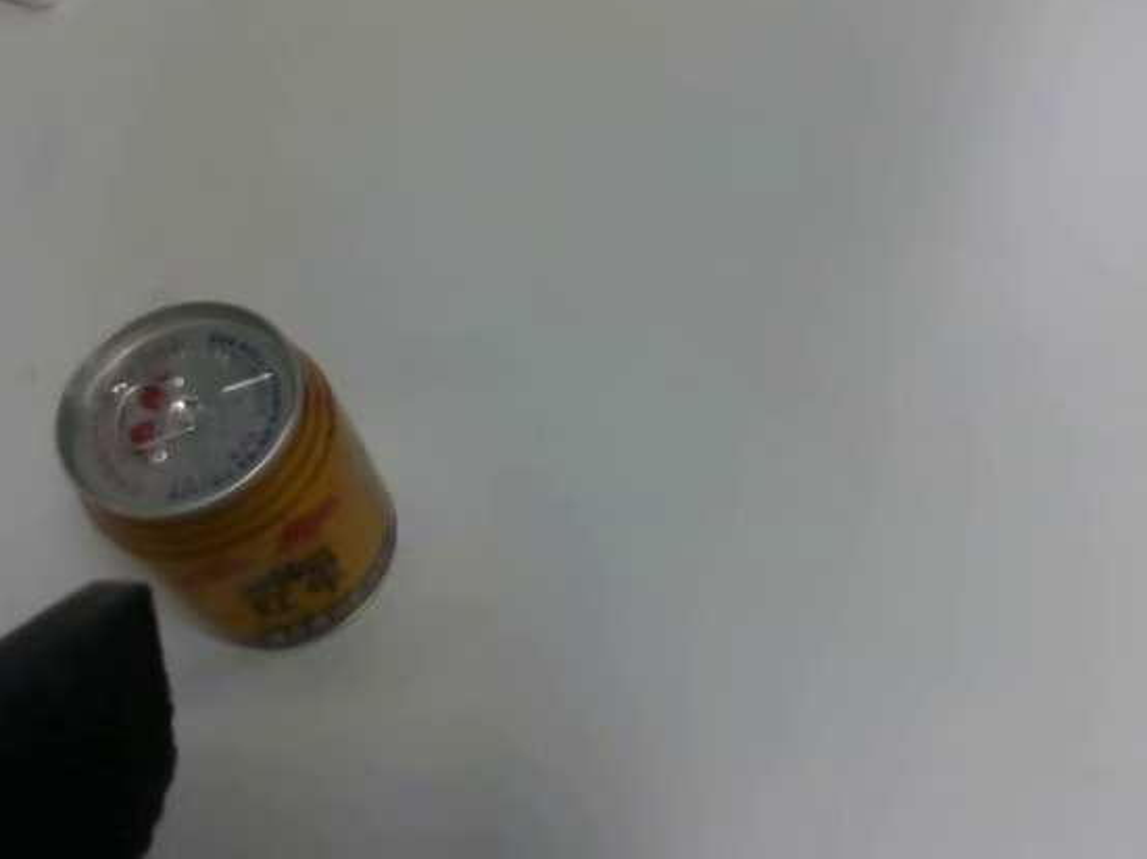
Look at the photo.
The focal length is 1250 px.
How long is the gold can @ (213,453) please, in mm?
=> My estimate is 102 millimetres.
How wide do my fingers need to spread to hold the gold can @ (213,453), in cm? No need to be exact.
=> Close to 6 centimetres.
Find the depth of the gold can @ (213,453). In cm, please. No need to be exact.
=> Maybe 29 centimetres.
